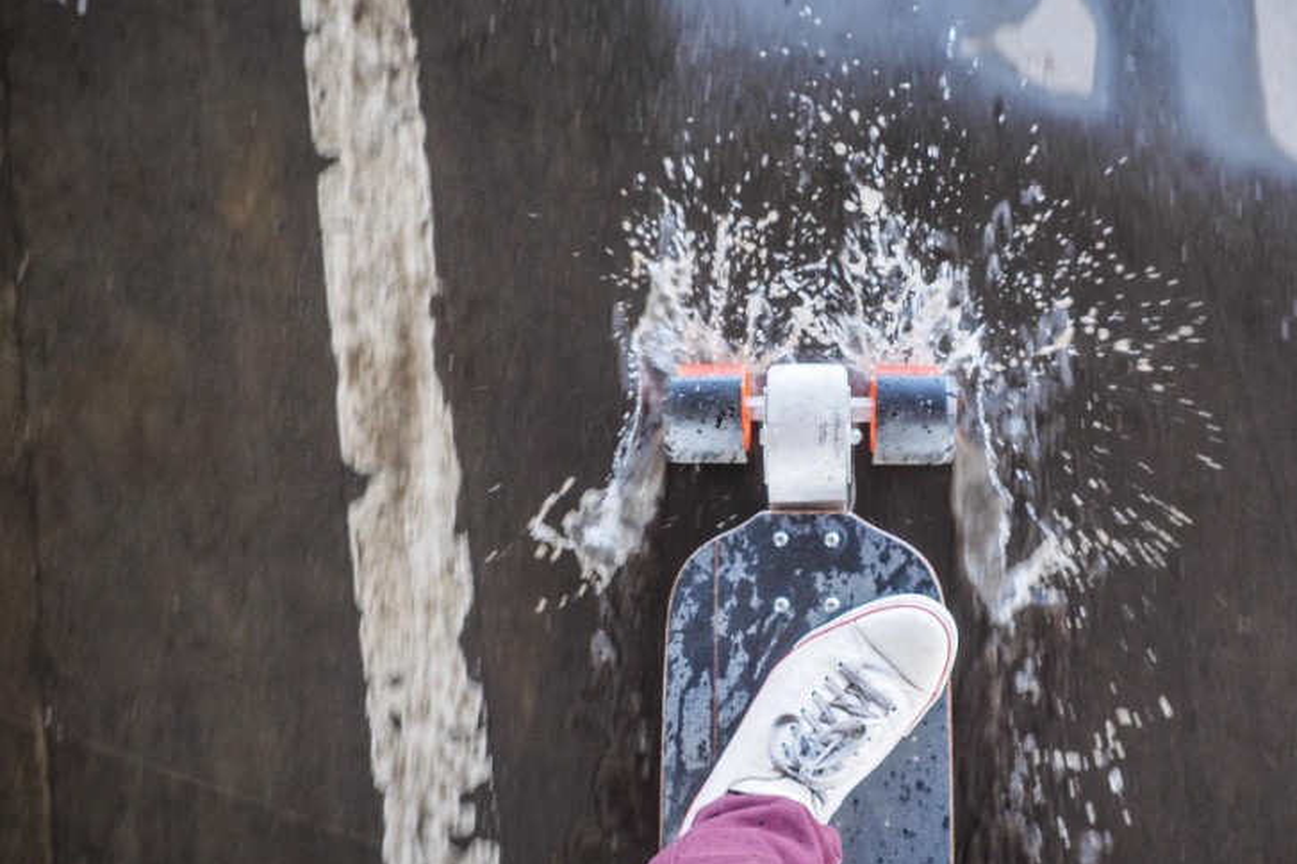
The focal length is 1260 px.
1. In the real world, how wide is the rubber toe cap at (914, 639), in inches?
2.9in
2. How wide must the gripper open to fit around the shoe at (837, 706), in inches?
4.2in
3. What's the end-to-end length of the skateboard truck at (809, 422), in inches?
8.6in
